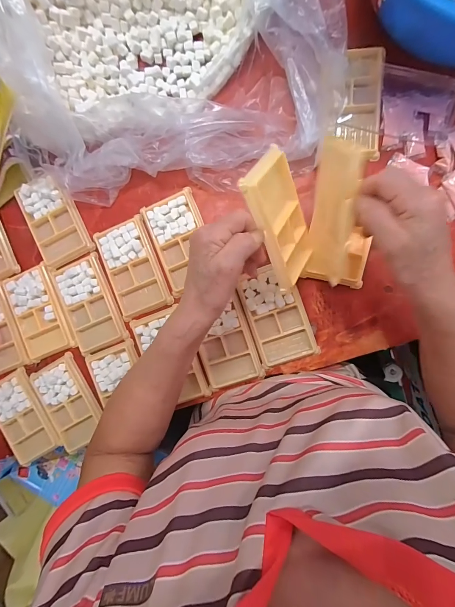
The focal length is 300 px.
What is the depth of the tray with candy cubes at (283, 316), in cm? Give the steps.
Edge pixels: (259, 268), (292, 361)
Actual size: about 13.6 cm
Size in the image = sqrt((292 - 259)^2 + (361 - 268)^2) = 99 px
Depth = focal length * actual size / size in the image = 300 * 13.6 / 99 = 41.2 cm
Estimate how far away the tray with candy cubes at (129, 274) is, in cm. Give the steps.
Edge pixels: (115, 226), (150, 312)
Actual size: about 13.6 cm
Size in the image = sqrt((150 - 115)^2 + (312 - 226)^2) = 93 px
Depth = focal length * actual size / size in the image = 300 * 13.6 / 93 = 43.9 cm
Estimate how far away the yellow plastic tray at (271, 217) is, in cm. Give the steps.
Edge pixels: (258, 160), (297, 279)
Actual size: about 13.3 cm
Size in the image = sqrt((297 - 258)^2 + (279 - 160)^2) = 125 px
Depth = focal length * actual size / size in the image = 300 * 13.3 / 125 = 31.9 cm
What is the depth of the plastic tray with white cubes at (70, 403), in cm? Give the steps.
Edge pixels: (47, 365), (87, 444)
Actual size: about 13.5 cm
Size in the image = sqrt((87 - 47)^2 + (444 - 365)^2) = 89 px
Depth = focal length * actual size / size in the image = 300 * 13.5 / 89 = 45.5 cm
